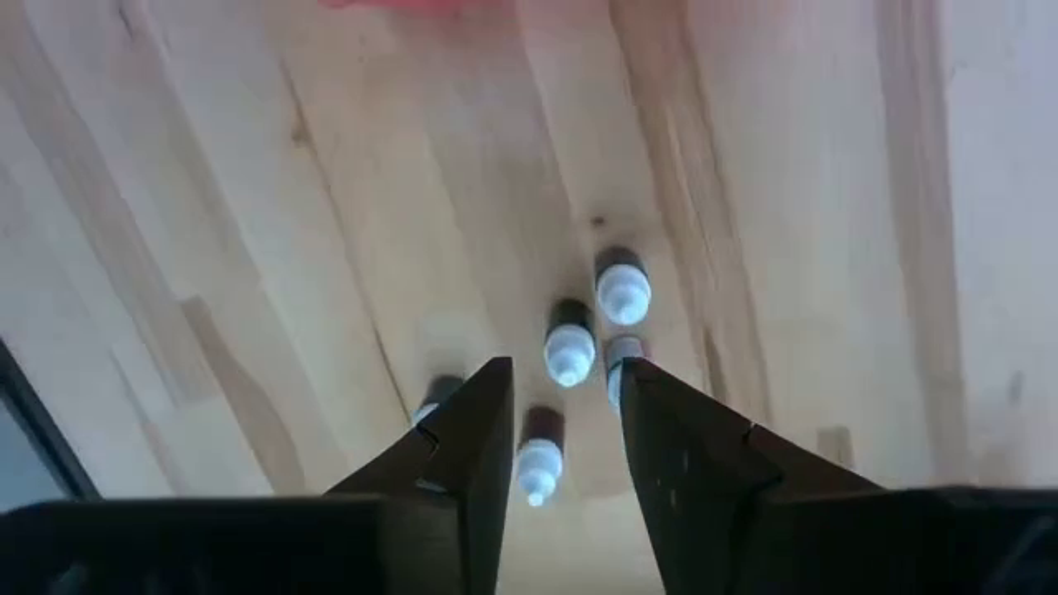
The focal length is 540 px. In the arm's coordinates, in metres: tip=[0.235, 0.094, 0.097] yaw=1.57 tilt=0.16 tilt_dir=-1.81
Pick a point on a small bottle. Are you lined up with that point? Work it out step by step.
Small bottle: at (622, 291)
Where the gripper would land: (595, 257)
Offset right in the image ≈ 0.010 m
Offset up in the image ≈ -0.002 m
Image right, in the arm's axes = (cos(yaw), sin(yaw)) = (cos(1.57), sin(1.57)) = (0.001, 1.000)
Image up, in the arm's axes = (-sin(yaw), cos(yaw)) = (-1.000, 0.001)
Move = offset right * image right + offset up * image up = 0.010 * (0.001, 1.000) + (-0.002) * (-1.000, 0.001) = (0.002, 0.010) m
New position = tip + move = (0.235, 0.094) + (0.002, 0.010) = (0.237, 0.104) m
Length of the move = sqrt(0.002^2 + 0.010^2) = 0.010 m
Lined up (within 0.02 m)? 0.010 < 0.02, so yes
